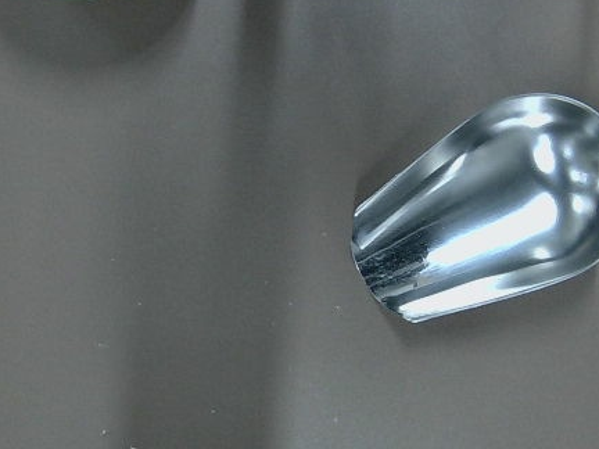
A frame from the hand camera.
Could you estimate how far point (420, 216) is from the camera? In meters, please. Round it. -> 0.35 m.
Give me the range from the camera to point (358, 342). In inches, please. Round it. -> 14 in.
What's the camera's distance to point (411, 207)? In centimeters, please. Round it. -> 35 cm.
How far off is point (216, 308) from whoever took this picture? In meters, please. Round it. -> 0.37 m.
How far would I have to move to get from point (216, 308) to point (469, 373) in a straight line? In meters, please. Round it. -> 0.15 m.
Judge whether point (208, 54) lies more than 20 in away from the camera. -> No.
